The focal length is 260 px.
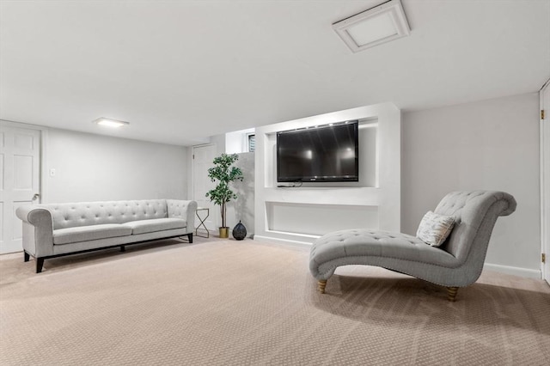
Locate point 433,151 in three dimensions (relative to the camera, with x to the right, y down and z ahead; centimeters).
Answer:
(212, -42, 353)

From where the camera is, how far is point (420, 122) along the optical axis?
3.63 meters

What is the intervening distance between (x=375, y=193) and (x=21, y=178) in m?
5.68

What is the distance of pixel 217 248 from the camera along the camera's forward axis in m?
4.34

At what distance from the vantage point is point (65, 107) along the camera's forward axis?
3582mm

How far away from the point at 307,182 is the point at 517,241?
9.11 ft

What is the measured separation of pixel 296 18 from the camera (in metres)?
1.72

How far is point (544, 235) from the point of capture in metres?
2.86

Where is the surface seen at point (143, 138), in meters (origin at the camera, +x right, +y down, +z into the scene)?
(-2.91, -0.98, 5.86)

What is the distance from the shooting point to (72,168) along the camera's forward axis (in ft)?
16.3

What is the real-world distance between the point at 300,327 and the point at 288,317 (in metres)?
0.17

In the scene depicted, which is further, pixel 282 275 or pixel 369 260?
pixel 282 275

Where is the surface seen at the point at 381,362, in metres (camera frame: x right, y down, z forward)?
(0.60, 1.00, 1.47)

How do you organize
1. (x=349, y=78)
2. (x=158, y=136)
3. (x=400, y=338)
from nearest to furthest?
(x=400, y=338), (x=349, y=78), (x=158, y=136)

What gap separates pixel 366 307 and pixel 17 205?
5.50 m

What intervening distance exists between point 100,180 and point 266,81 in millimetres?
4427

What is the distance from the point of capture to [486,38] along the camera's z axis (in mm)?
1918

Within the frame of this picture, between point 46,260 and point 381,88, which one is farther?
point 46,260

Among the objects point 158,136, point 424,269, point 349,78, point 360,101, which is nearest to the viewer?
point 424,269

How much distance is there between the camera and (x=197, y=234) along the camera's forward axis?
19.0 feet

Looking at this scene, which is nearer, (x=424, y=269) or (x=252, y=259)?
(x=424, y=269)

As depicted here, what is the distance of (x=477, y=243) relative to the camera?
218 centimetres

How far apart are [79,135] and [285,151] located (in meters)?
3.99
